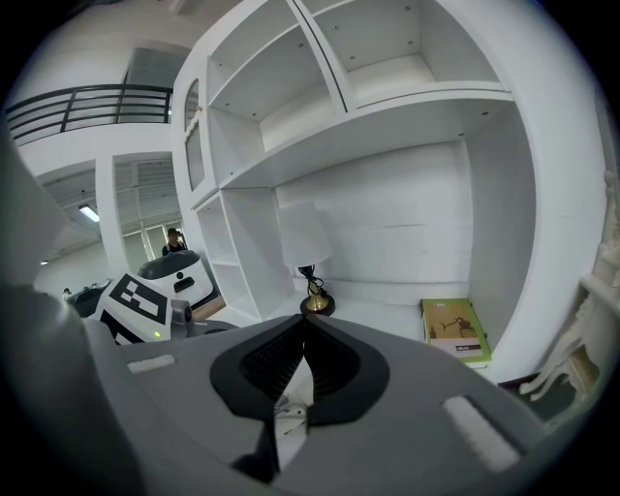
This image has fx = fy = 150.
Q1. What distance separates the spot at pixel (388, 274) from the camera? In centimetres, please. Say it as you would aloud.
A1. Forty-six centimetres.

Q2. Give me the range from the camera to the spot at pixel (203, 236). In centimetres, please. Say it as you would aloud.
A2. Fifty-seven centimetres.

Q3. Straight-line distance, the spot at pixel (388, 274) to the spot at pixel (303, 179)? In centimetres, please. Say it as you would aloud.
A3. Forty-five centimetres.

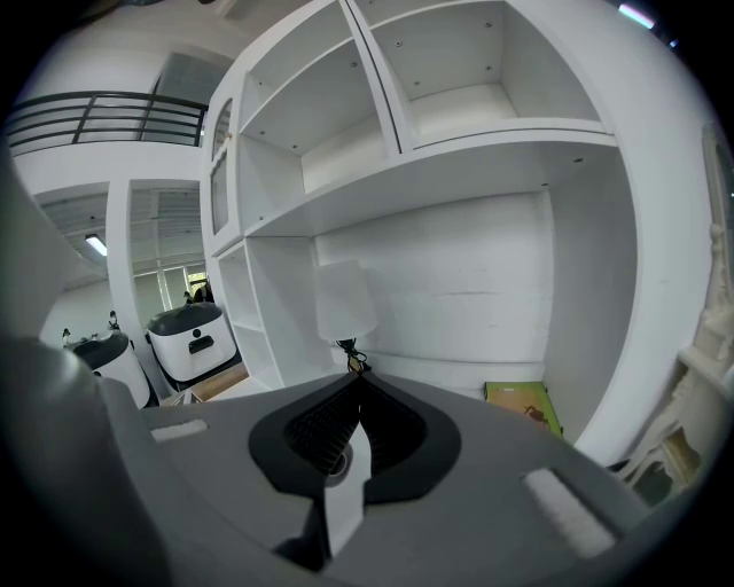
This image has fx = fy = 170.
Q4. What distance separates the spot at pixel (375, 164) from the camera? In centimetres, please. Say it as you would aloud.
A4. Nineteen centimetres.

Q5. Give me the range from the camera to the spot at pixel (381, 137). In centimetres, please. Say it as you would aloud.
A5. Thirty-eight centimetres.

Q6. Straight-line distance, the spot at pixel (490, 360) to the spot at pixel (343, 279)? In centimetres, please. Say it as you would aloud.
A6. Forty-four centimetres.

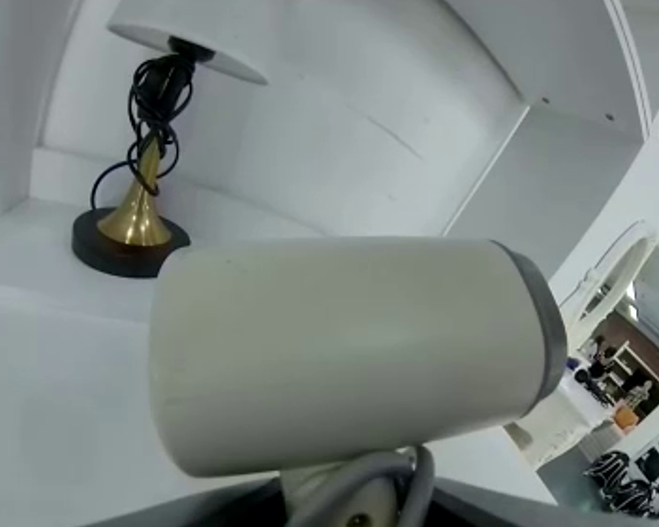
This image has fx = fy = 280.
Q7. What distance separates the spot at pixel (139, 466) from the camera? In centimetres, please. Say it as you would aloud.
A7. Twelve centimetres.

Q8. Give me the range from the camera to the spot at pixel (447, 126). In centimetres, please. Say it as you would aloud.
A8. Forty-eight centimetres.

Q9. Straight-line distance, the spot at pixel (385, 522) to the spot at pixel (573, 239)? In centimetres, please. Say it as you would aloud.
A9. Forty-nine centimetres.

